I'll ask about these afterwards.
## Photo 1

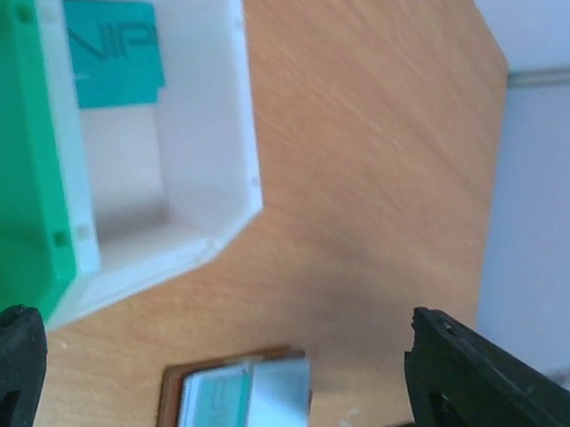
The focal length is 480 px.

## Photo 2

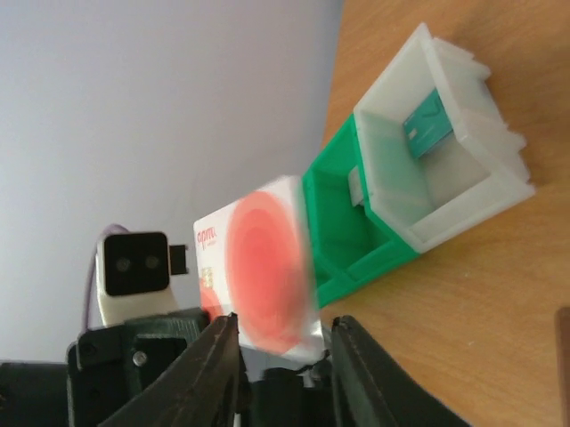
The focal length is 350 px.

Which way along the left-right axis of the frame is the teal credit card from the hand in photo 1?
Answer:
left
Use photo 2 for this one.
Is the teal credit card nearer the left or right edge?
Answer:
right
